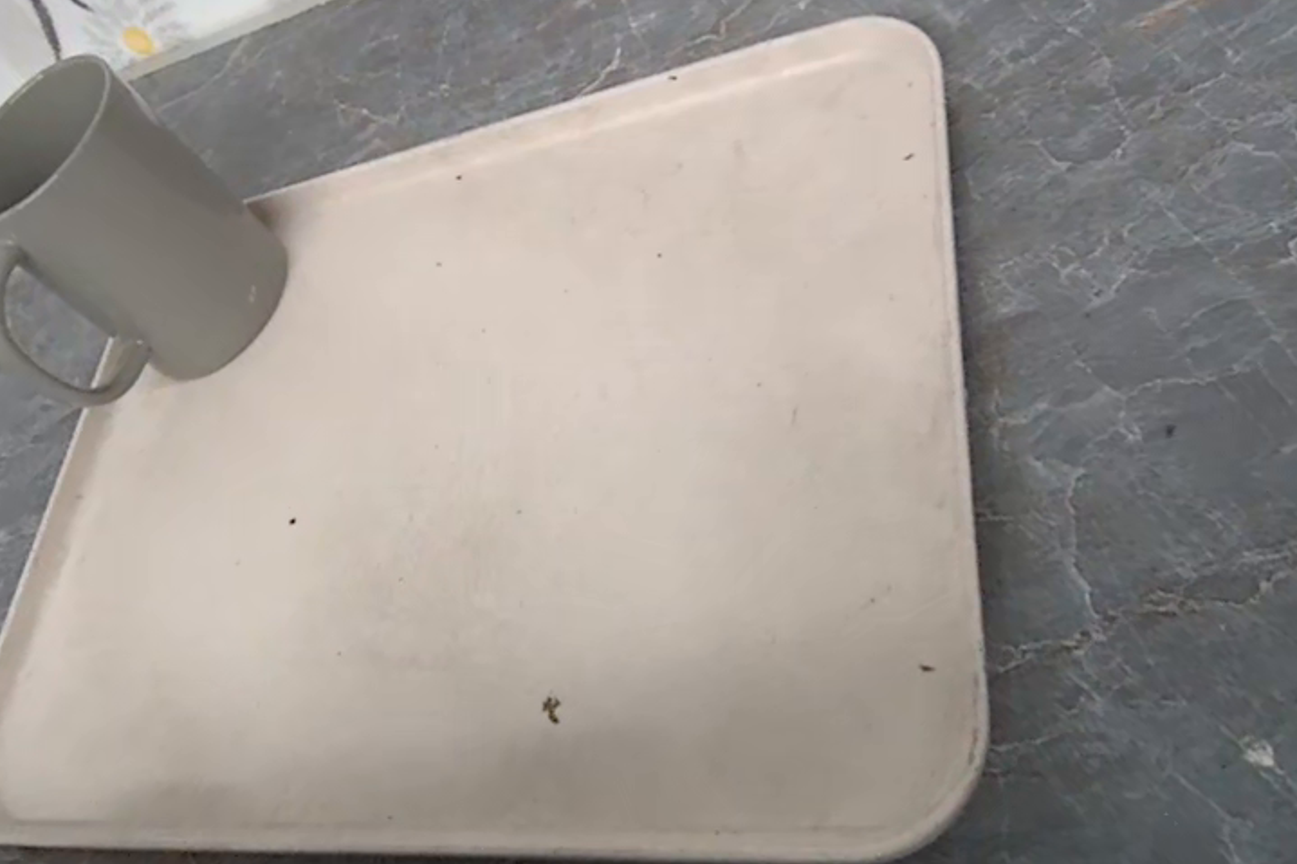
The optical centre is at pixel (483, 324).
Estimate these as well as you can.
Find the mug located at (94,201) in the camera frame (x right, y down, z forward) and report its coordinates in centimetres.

-17.0, -3.8, 46.2

